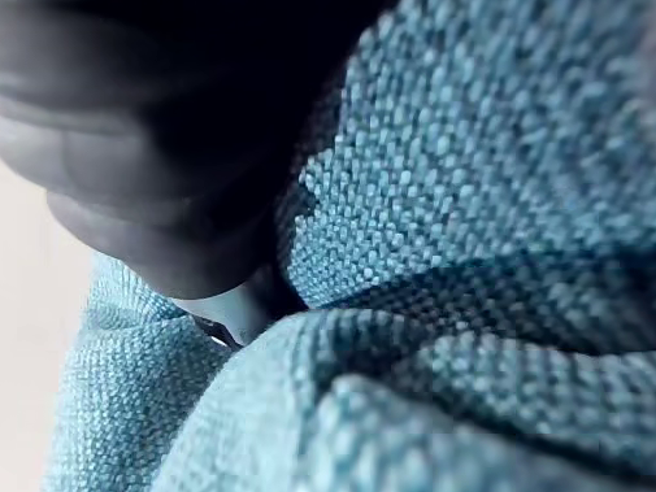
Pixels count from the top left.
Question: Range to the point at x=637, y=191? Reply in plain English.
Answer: Looks like 36 mm.

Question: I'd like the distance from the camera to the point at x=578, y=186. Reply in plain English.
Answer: Roughly 38 mm from the viewpoint.

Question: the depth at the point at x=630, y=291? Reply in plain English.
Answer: Estimated at 38 mm.

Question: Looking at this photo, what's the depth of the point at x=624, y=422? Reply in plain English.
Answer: Around 30 mm.

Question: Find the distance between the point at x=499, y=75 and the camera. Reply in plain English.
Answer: I'd say 37 mm.

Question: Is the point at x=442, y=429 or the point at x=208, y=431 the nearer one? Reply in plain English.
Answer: The point at x=442, y=429 is closer to the camera.

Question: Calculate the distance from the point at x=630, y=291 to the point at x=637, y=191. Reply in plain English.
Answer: roughly 10 mm

